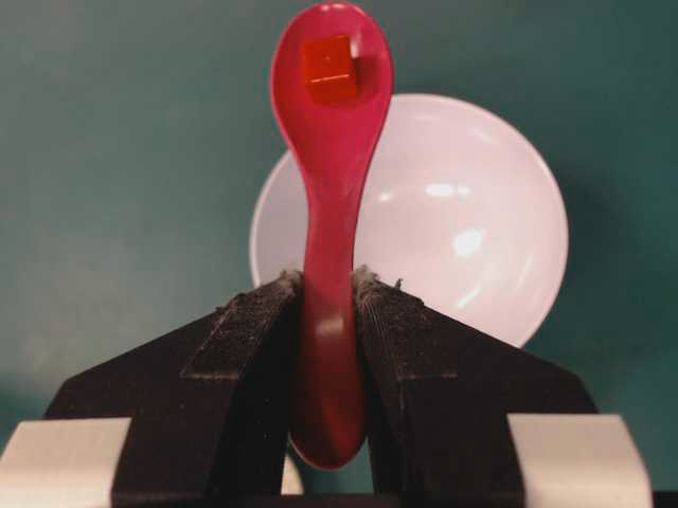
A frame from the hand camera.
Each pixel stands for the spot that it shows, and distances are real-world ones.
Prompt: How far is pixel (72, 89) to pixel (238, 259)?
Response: 7.8 inches

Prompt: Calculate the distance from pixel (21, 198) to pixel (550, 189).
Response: 14.0 inches

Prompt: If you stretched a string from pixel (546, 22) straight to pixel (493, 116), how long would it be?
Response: 5.0 inches

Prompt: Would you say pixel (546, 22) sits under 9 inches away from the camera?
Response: no

